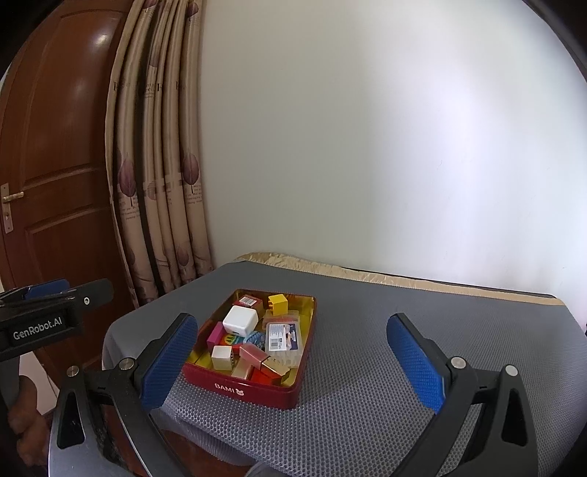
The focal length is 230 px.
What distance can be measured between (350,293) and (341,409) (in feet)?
1.063

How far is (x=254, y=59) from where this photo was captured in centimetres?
60.4

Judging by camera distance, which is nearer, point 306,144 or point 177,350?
point 177,350

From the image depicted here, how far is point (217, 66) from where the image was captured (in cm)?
67.9

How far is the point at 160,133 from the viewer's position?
687mm

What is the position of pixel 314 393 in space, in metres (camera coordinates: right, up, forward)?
(0.031, -0.202, 0.270)

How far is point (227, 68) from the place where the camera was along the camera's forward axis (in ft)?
2.171

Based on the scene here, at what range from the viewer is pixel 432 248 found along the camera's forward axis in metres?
0.552

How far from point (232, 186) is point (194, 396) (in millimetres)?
734

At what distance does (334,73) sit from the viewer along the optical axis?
0.516 meters

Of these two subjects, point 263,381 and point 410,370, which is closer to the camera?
point 410,370

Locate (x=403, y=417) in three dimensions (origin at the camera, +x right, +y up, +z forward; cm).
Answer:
(14.5, -21.9, 20.6)

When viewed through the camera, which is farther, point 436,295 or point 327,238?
point 327,238

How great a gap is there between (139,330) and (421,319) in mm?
600

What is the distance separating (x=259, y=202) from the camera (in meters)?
0.784

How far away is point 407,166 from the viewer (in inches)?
20.50

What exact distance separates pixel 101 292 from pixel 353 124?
0.658 meters

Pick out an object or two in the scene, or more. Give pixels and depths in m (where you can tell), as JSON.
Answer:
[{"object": "grey mesh mat", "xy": [385, 371]}, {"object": "white cube charger", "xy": [239, 320], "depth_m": 0.360}, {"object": "yellow block", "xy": [278, 303], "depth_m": 0.410}, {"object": "clear labelled box", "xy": [284, 339]}, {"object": "gold-and-pink case", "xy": [265, 361], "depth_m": 0.285}]
